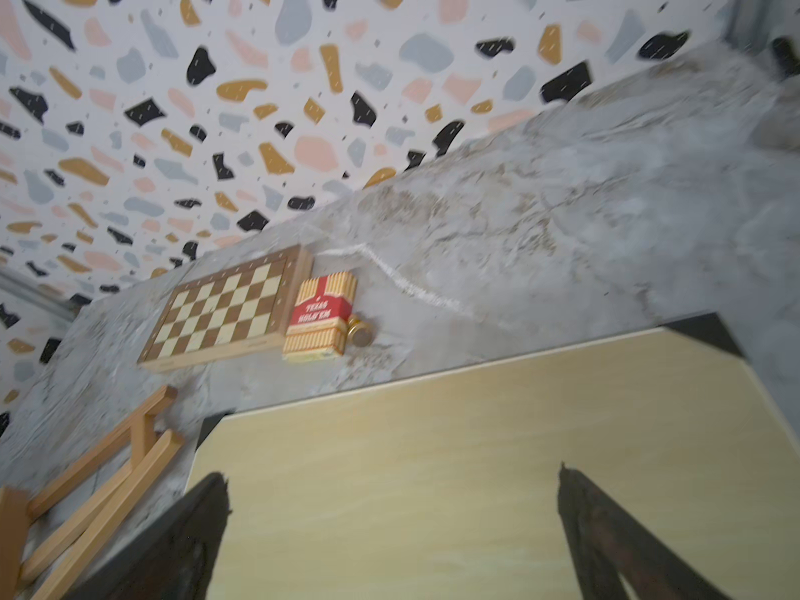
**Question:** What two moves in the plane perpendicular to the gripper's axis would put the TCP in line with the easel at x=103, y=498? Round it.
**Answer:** Left 32 centimeters / down 26 centimeters.

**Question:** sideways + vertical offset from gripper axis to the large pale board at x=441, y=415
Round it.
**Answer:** Right 4 centimeters / down 11 centimeters.

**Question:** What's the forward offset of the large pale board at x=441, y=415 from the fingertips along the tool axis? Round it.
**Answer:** 14 centimeters.

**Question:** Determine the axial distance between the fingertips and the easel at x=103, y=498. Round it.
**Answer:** 17 centimeters.

